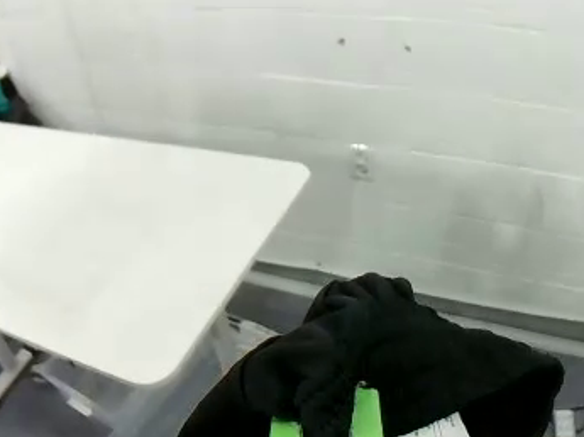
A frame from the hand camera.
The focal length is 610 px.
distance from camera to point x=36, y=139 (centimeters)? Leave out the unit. 150.6
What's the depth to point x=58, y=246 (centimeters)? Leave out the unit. 115.2
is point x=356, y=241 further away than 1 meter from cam Yes.
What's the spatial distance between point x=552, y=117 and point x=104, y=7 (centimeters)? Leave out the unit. 135.5
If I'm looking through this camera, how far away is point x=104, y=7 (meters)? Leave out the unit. 1.788
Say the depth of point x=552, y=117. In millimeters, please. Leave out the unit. 1441
